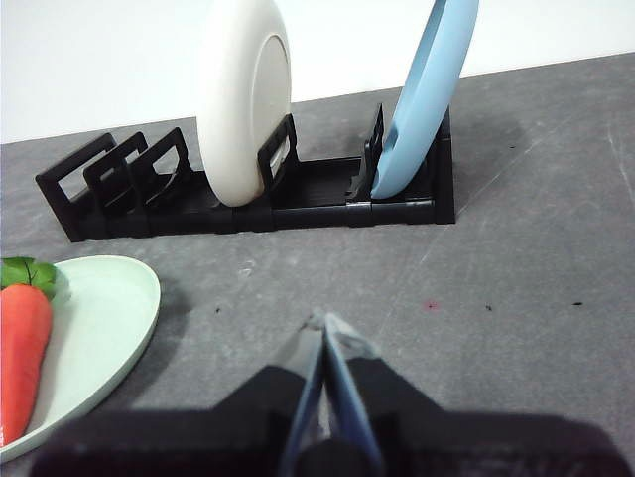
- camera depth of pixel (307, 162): 50.6cm
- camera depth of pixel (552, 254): 32.2cm
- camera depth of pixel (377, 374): 9.3cm
